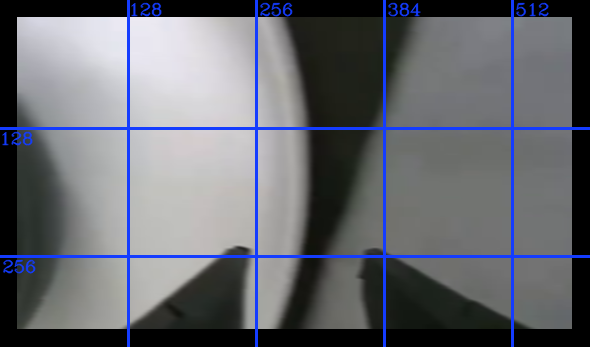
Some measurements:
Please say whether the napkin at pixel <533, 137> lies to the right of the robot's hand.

Yep.

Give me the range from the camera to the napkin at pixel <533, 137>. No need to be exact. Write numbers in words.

Twelve centimetres.

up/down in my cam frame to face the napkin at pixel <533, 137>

Up.

